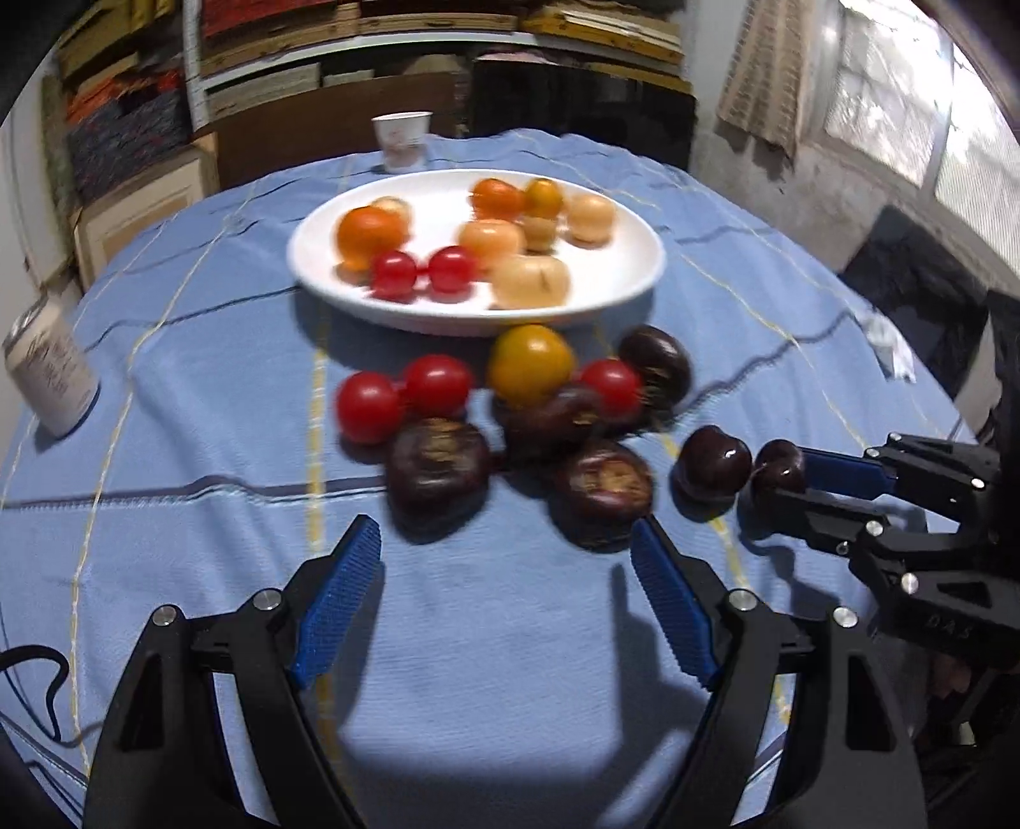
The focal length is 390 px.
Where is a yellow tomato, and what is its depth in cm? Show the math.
Location: (533, 361)
Opposite edges: (494, 391), (560, 336)
Size in pixels = sqrt((560 - 494)**2 + (391 - 336)**2) = 86 px
Physical size ~ 3.7 cm
Depth = focal length * physical size / size in pixels = 390 * 3.7 / 86 = 16.8 cm
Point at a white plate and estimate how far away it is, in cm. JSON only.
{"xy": [611, 275], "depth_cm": 25.2}
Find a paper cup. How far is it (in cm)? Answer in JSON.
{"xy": [401, 133], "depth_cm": 39.1}
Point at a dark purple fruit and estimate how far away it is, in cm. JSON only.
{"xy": [713, 464], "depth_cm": 13.6}
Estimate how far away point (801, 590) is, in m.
0.119
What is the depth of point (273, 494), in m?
0.143
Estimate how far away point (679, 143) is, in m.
1.288
